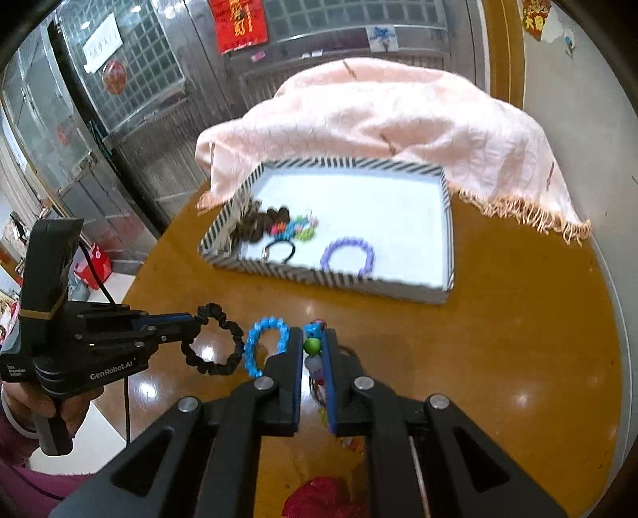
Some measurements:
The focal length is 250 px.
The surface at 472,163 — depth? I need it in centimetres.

About 29.8 centimetres.

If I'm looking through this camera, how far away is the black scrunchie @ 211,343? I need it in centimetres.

About 27.5 centimetres.

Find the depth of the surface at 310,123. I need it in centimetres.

About 38.0 centimetres.

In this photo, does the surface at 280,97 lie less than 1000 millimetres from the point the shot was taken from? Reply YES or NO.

YES.

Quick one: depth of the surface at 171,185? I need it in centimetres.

About 105.1 centimetres.

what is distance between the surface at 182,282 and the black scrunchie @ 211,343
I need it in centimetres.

About 13.2 centimetres.

